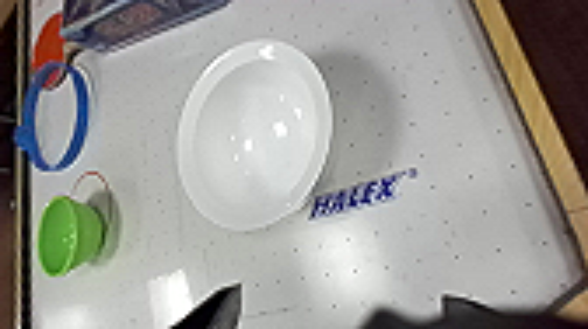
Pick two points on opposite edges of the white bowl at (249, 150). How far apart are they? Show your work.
Actual span ≈ 16.4 cm
Edge pixels: (224, 226), (285, 43)
Span in the image = √((285 - 224)² + (226 - 43)²) = 193 px
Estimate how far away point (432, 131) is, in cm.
24.1
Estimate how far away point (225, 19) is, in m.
0.369
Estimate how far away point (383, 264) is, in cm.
24.9
